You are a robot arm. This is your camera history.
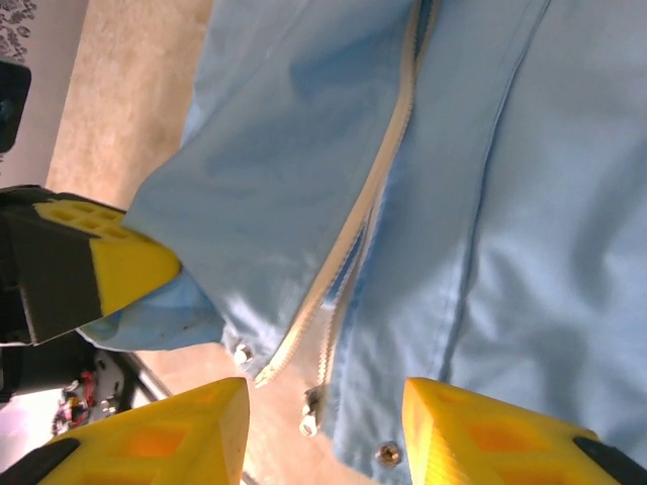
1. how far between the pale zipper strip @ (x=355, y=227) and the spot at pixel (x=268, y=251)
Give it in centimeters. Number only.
4.1
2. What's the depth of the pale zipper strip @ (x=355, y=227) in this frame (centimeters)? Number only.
17.3
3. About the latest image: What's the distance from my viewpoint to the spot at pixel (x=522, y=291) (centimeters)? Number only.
15.8
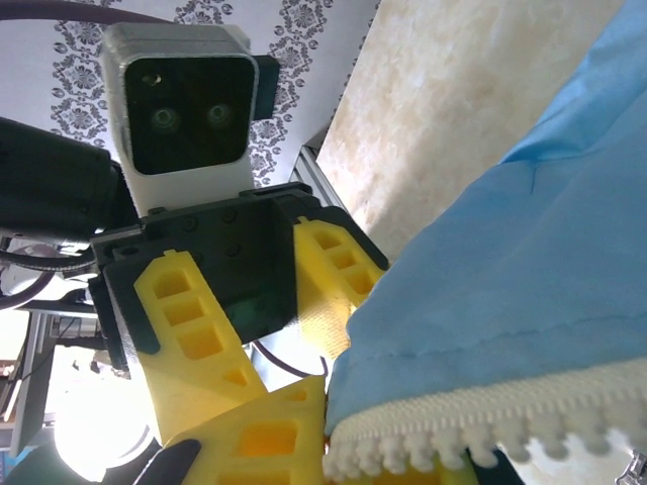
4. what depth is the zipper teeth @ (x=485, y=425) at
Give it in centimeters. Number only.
4.7
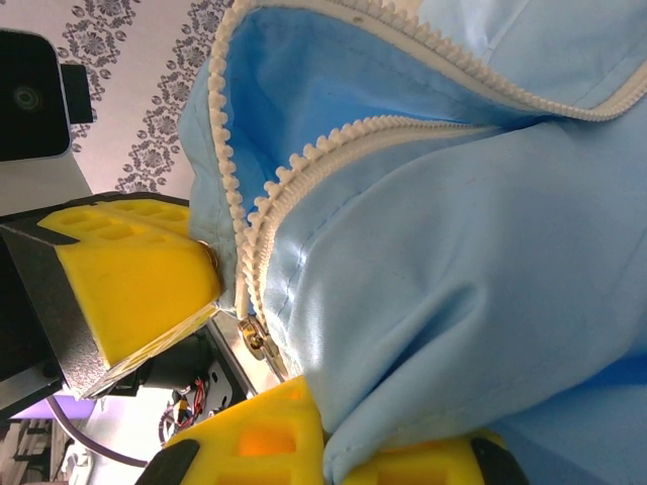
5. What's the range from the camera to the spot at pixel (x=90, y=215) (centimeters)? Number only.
12.9
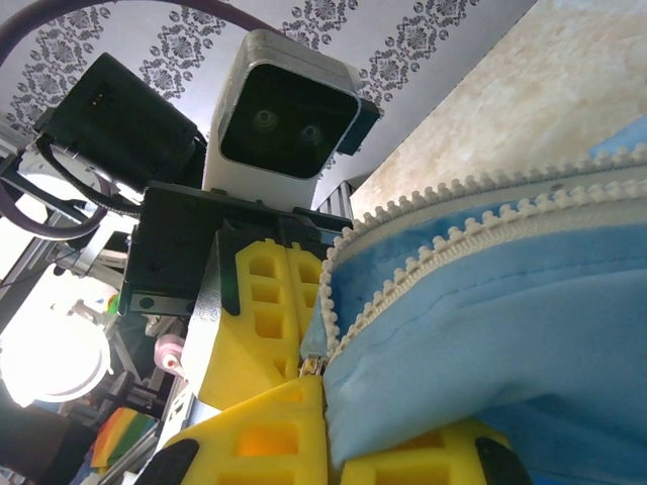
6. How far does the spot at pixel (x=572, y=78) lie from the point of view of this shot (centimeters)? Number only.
37.0
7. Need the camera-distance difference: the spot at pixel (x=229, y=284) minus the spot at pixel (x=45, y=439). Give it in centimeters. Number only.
-204.6
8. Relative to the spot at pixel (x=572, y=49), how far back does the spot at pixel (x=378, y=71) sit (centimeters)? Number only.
23.0
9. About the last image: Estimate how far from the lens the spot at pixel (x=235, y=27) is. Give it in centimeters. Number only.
58.4
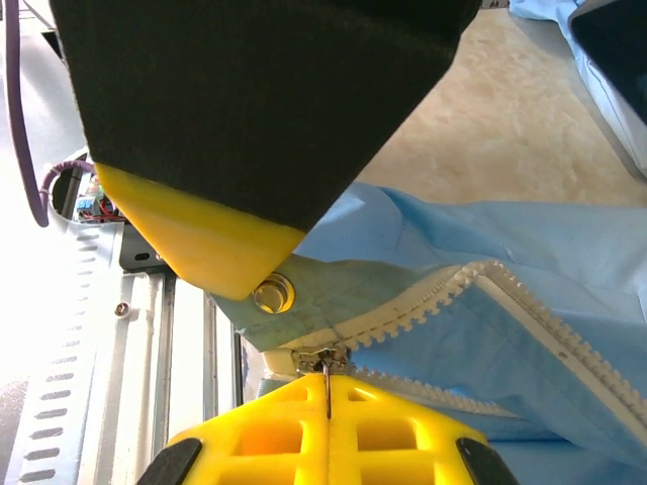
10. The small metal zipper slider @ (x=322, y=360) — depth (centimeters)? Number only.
9.9
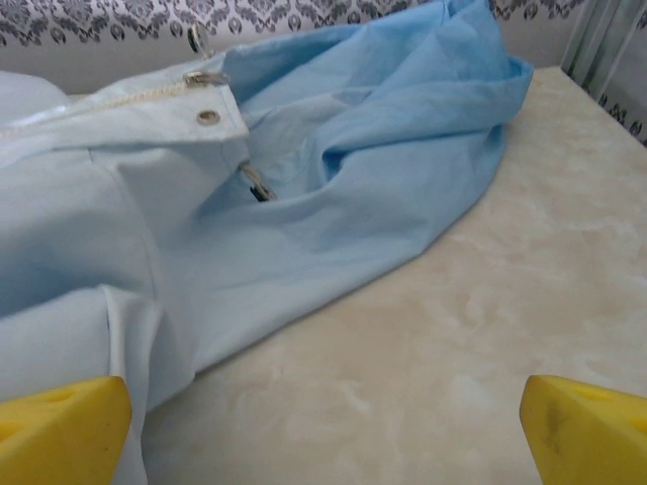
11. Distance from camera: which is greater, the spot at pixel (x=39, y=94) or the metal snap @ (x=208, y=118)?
spot at pixel (x=39, y=94)
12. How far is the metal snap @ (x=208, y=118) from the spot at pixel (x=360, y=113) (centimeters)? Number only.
9.1
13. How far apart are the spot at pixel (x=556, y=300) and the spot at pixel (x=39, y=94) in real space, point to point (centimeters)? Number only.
32.7
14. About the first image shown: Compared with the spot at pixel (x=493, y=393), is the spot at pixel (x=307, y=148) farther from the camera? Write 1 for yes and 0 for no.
1
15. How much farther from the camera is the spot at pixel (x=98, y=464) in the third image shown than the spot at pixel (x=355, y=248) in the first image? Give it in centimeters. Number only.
42.2
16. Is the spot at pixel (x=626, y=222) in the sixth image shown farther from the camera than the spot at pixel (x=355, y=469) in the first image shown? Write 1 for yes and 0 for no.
1
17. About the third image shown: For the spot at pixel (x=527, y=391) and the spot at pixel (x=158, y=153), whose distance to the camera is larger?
spot at pixel (x=158, y=153)
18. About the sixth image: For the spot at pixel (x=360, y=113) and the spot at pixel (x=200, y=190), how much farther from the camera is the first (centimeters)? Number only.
3.6
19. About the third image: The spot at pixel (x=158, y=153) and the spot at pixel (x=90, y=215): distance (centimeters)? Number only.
58.4
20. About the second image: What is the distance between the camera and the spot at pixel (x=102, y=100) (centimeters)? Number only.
56.3
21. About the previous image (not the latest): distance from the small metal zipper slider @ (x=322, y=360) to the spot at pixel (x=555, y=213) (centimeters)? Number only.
27.9
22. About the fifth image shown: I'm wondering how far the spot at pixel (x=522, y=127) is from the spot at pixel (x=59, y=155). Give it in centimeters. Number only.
44.0
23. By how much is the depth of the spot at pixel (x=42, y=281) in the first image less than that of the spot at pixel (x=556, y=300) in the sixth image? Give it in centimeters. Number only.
4.0
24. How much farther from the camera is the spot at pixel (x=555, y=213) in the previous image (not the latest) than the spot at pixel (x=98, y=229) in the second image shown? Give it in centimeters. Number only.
10.7
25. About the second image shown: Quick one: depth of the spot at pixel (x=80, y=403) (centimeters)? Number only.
59.5
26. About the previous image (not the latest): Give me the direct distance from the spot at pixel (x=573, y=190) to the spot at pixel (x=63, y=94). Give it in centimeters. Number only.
51.0
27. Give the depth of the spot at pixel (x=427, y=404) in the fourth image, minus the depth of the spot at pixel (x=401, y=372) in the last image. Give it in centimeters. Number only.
-12.1
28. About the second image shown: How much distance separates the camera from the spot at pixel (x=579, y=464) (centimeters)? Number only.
22.6
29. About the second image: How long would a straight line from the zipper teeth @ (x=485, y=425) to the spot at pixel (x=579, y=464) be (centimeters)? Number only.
24.3
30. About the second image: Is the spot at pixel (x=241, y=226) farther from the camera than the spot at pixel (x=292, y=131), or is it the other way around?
spot at pixel (x=292, y=131)
